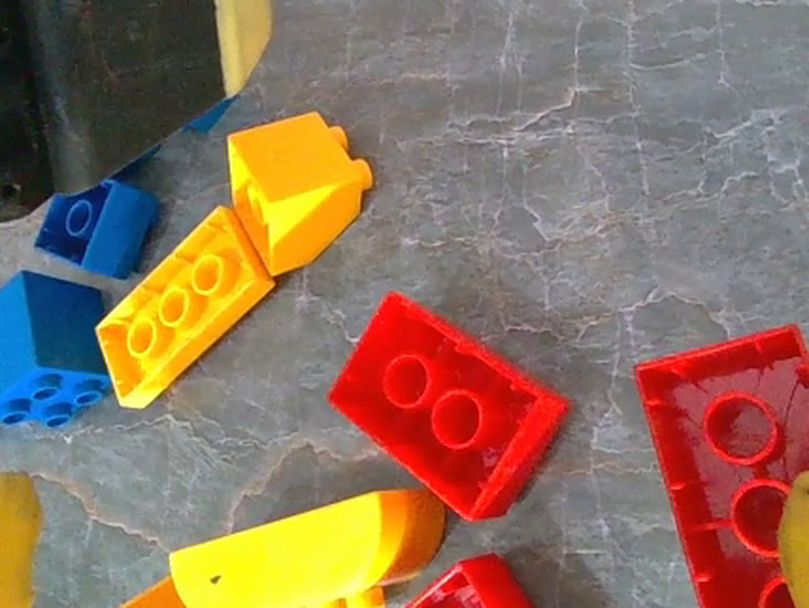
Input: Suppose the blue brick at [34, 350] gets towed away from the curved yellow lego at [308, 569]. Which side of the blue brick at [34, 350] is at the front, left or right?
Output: left
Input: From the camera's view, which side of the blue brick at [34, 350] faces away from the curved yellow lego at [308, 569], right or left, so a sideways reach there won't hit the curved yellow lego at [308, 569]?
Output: left
